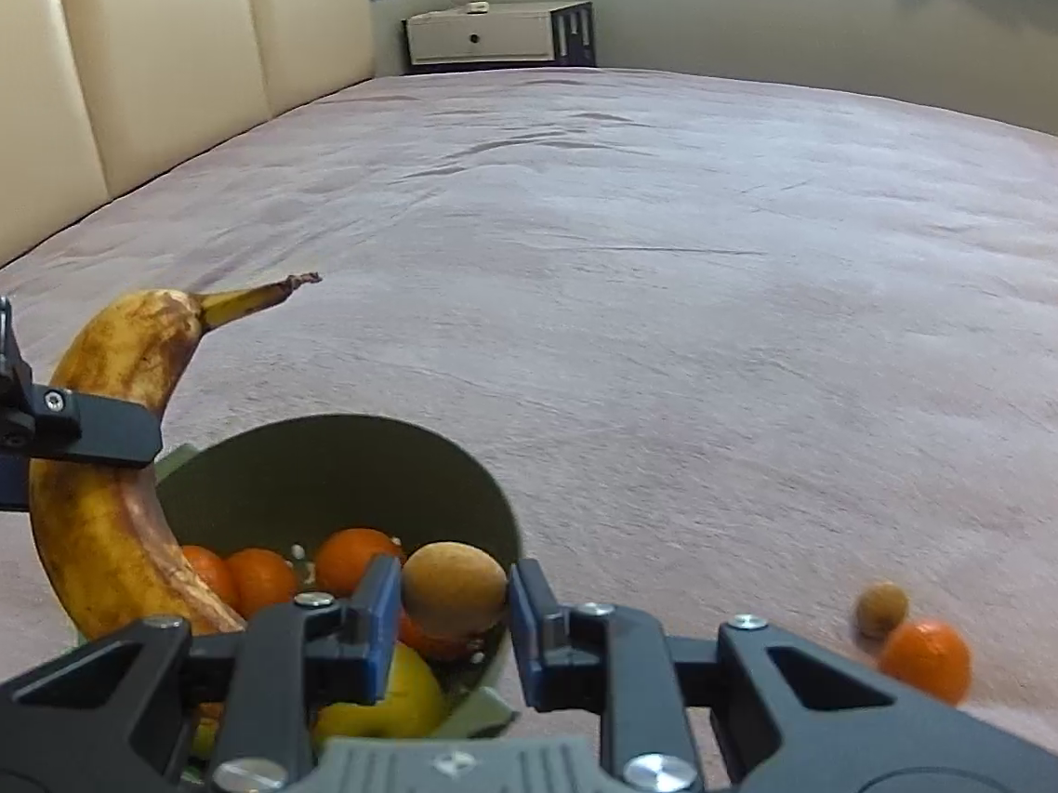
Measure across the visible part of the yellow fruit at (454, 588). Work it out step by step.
Actual span ≈ 1.9 cm
Edges: (454, 543), (454, 637)
Span in pixels = 637 - 543 = 94 px
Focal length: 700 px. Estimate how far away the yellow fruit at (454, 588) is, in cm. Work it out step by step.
Depth = focal length × actual span / span in pixels = 700 × 1.9 / 94 = 14.1 cm
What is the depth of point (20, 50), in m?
0.813
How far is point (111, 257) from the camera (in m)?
0.835
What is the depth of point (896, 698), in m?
0.063
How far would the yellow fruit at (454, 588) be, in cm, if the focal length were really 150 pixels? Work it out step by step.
Depth = focal length × actual span / span in pixels = 150 × 1.9 / 94 = 3.0 cm
